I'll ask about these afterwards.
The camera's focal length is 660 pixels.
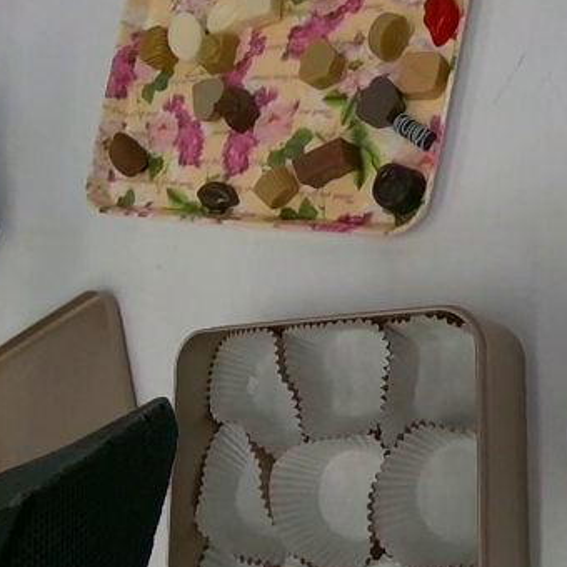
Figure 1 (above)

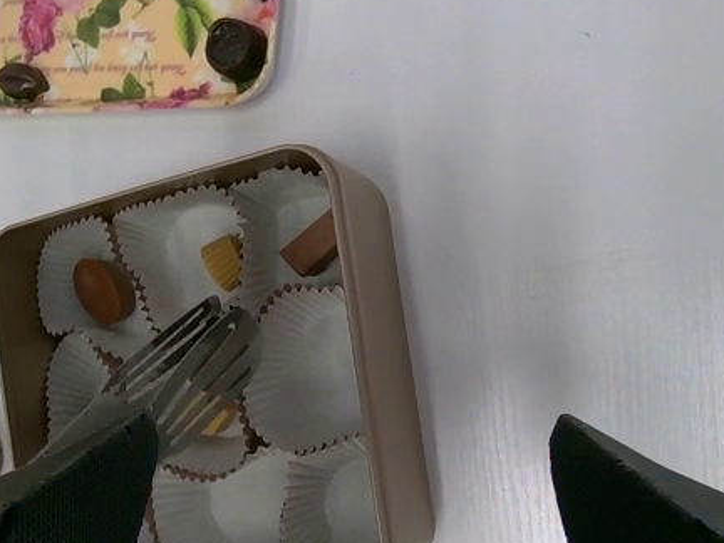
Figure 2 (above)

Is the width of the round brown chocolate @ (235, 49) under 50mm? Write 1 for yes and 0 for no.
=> 1
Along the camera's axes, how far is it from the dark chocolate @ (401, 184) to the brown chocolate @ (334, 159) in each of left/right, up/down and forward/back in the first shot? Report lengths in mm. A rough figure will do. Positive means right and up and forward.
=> (-37, +19, +19)
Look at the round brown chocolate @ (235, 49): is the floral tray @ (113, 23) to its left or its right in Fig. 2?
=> left
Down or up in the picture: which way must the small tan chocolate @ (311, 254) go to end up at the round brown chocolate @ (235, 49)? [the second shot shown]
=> up
